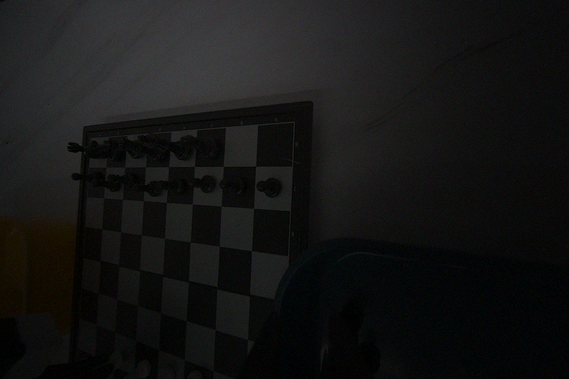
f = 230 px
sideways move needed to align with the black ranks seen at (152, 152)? That's 15.5 centimeters to the left.
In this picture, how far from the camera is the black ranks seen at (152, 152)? It's roughly 24.3 centimeters from the lens.
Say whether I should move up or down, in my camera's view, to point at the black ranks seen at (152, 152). It's up.
